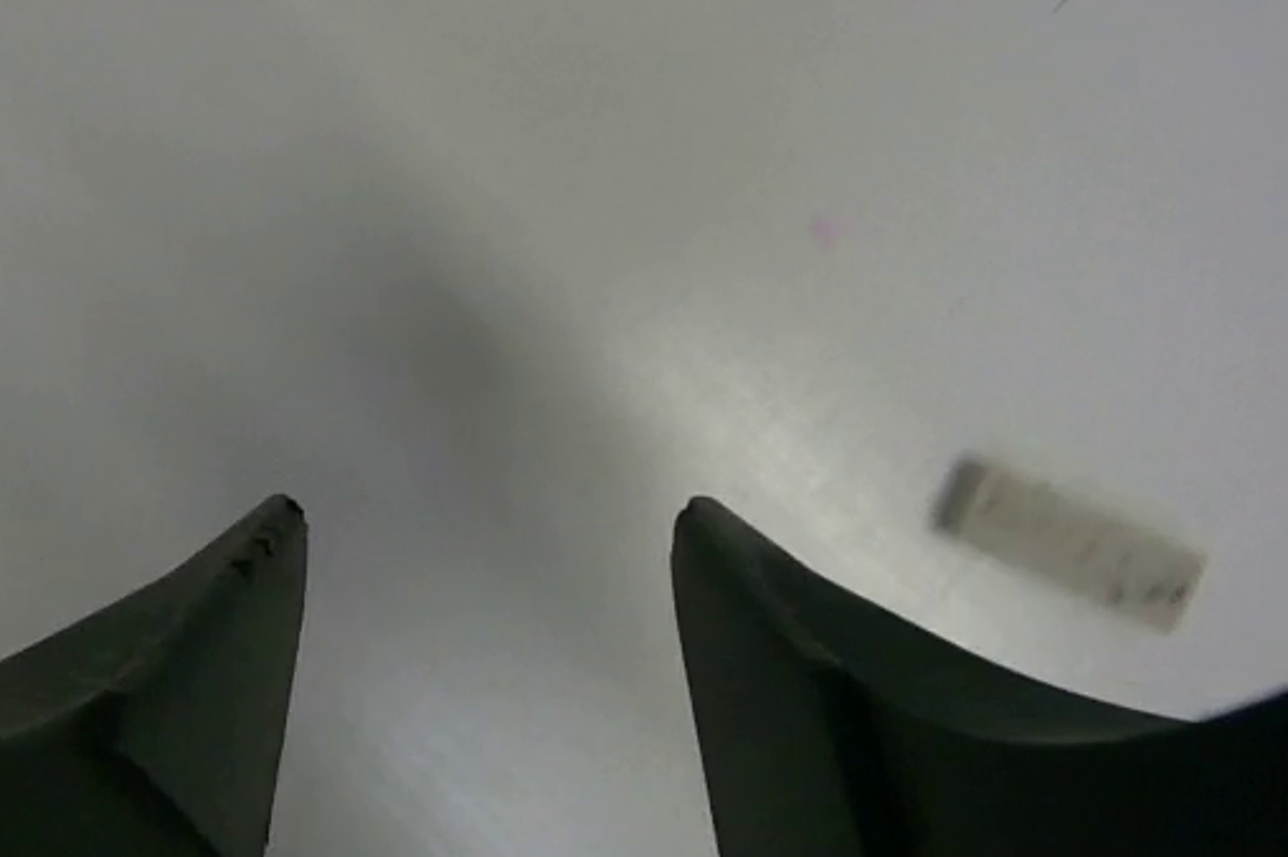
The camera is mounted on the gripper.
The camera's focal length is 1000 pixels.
Estimate the camera's range to the pale block. A rough figure will do.
Answer:
around 23 cm
Estimate the pale block's real width, not how big it looks in the image. A rough figure will do.
Answer:
around 2 cm
